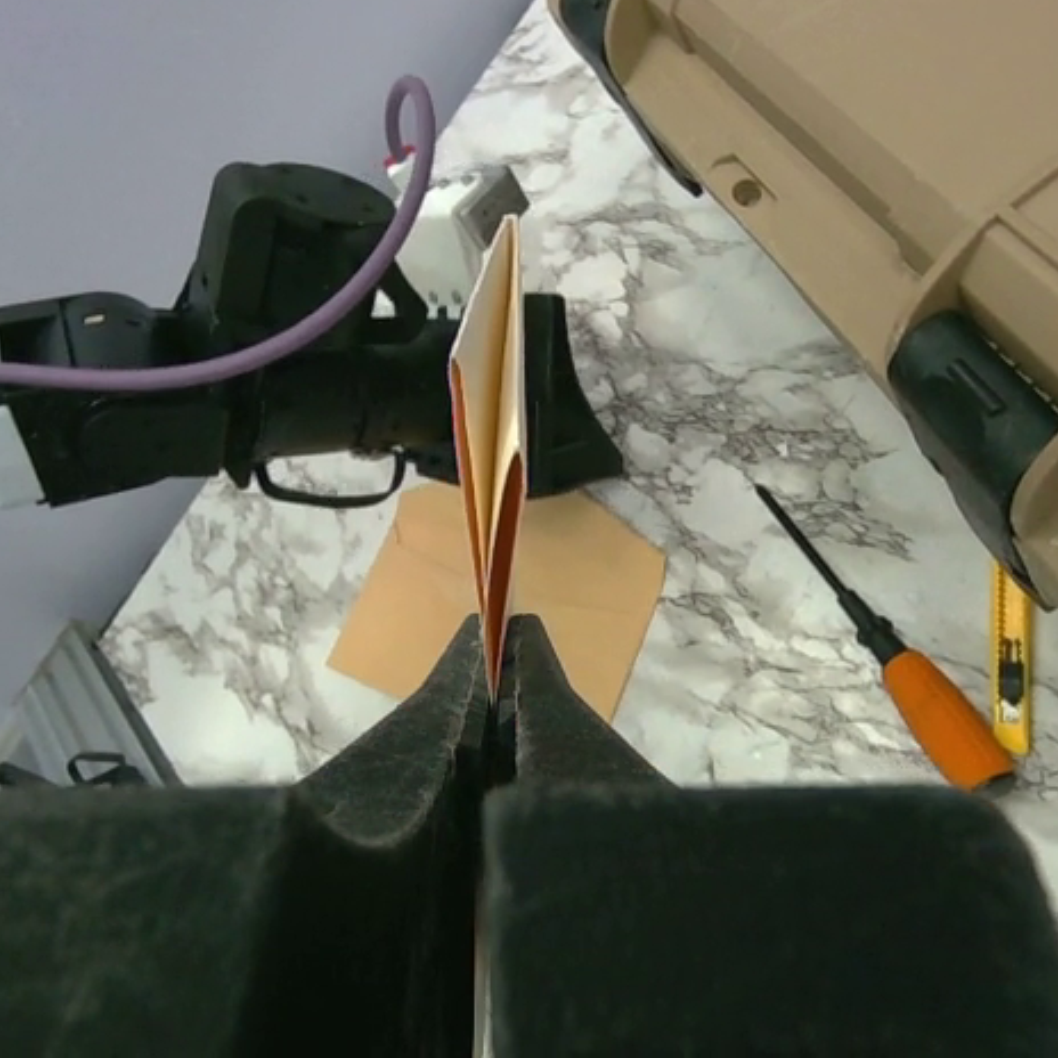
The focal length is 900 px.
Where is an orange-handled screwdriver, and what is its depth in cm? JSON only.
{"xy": [936, 710], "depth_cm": 35.9}
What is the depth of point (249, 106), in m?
0.721
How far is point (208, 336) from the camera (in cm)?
36.2
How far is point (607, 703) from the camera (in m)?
0.472
